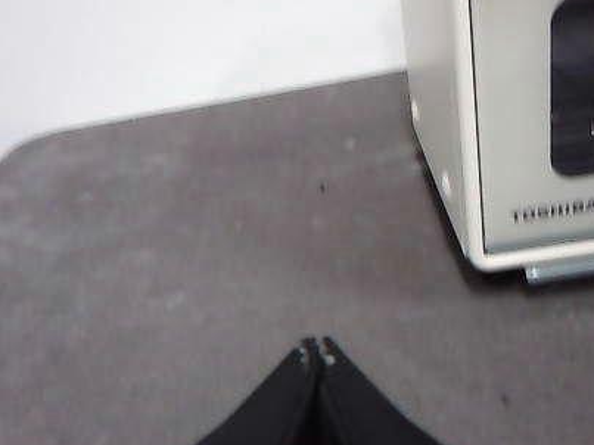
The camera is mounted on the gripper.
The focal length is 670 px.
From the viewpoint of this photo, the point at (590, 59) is 11.4 inches away.
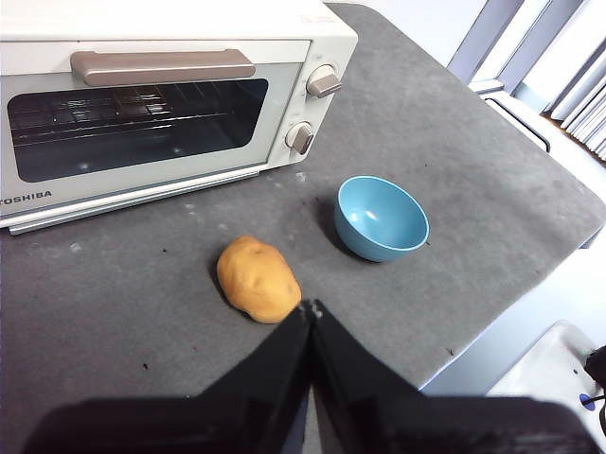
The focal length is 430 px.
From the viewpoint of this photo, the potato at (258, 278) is 15.9 inches away.
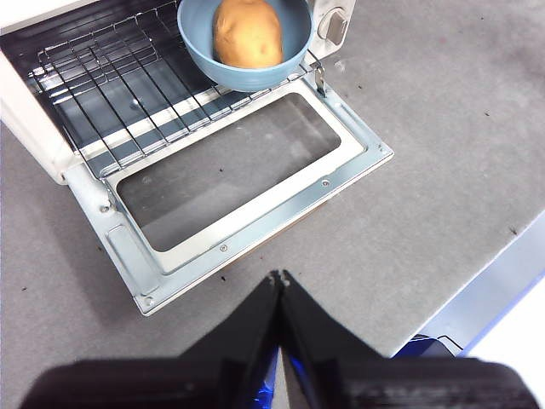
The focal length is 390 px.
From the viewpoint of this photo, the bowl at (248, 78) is 13.9 inches away.
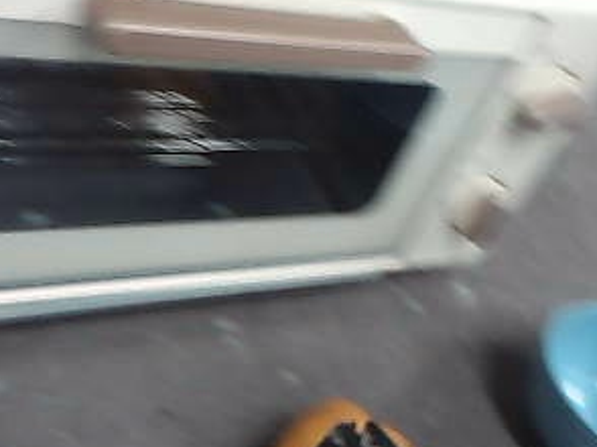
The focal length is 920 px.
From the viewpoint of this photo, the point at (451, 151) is 19.1 inches away.
